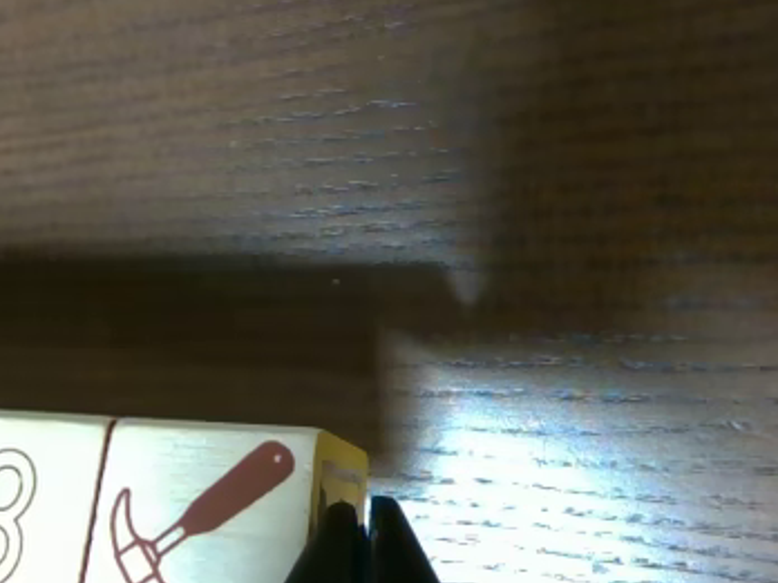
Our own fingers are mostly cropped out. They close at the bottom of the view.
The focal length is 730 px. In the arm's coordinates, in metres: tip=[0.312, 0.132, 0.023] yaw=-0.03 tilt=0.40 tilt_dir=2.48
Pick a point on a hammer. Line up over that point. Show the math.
Hammer: pixel (262, 470)
Going straight down, the gripper lands at: (404, 461)
Error right in the image ≈ -0.010 m
Error up in the image ≈ 0.012 m
Image right, in the arm's axes = (cos(yaw), sin(yaw)) = (cos(-0.03), sin(-0.03)) = (1.000, -0.030)
Image up, in the arm's axes = (-sin(yaw), cos(yaw)) = (0.030, 1.000)
Move = error right * image right + error up * image up = -0.010 * (1.000, -0.030) + 0.012 * (0.030, 1.000) = (-0.010, 0.012) m
New position = tip + move = (0.312, 0.132) + (-0.010, 0.012) = (0.302, 0.144) m
Length of the move = sqrt((-0.010)^2 + 0.012^2) = 0.016 m
Lined up before the move (within 0.02 m)? 0.016 < 0.02, so yes
